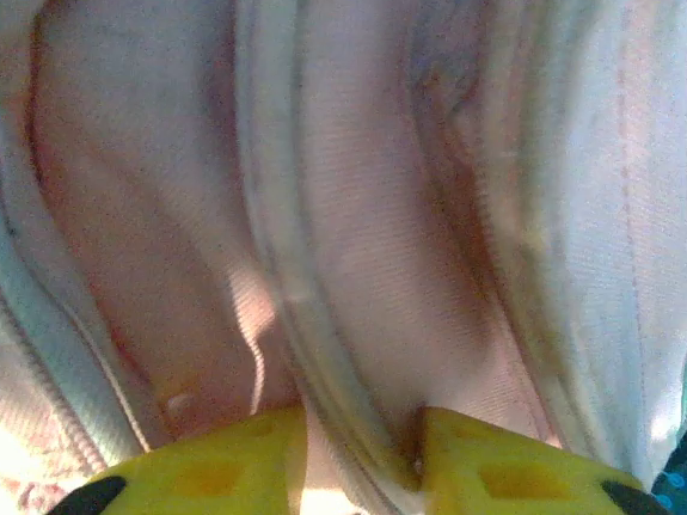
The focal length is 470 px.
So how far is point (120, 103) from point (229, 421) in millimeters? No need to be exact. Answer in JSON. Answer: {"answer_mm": 59}
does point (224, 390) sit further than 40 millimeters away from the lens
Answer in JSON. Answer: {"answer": true}
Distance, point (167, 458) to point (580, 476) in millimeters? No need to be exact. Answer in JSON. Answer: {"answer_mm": 59}
